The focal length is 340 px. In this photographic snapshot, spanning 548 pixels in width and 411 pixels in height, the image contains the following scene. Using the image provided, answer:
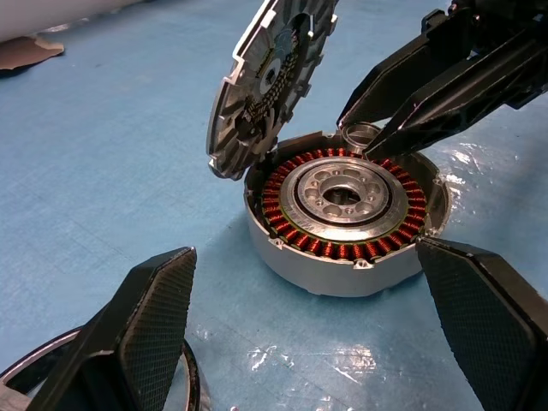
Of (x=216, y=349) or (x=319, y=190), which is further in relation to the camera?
(x=319, y=190)

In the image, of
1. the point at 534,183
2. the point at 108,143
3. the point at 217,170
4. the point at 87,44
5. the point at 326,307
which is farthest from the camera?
the point at 87,44

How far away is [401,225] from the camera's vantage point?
14.5 cm

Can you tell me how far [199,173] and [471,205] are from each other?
6.30 inches

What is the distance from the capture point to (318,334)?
0.141 metres

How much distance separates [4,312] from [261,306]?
0.118 m

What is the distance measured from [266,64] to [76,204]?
14.7 centimetres

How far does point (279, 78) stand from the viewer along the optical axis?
0.146 metres

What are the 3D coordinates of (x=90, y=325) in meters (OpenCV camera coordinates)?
(-0.036, 0.023, 0.066)

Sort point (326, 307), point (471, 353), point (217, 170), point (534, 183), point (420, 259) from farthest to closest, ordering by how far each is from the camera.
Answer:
point (534, 183)
point (326, 307)
point (217, 170)
point (420, 259)
point (471, 353)

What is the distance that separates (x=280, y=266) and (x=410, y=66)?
10.9 cm

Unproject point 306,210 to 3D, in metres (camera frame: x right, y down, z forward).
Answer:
(0.014, 0.001, 0.152)

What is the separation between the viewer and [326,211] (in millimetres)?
152

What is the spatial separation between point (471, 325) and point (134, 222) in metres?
0.168

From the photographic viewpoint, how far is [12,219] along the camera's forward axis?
7.65 inches

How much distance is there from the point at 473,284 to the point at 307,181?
3.80 inches

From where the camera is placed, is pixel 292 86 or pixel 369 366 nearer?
pixel 369 366

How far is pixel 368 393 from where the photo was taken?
0.411 ft

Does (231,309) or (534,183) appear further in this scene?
(534,183)

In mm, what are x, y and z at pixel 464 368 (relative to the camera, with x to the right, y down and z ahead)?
(45, 39, 81)

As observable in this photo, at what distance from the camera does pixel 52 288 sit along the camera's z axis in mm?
161

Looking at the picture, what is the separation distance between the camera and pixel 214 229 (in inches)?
7.22

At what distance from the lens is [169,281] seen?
0.273 ft
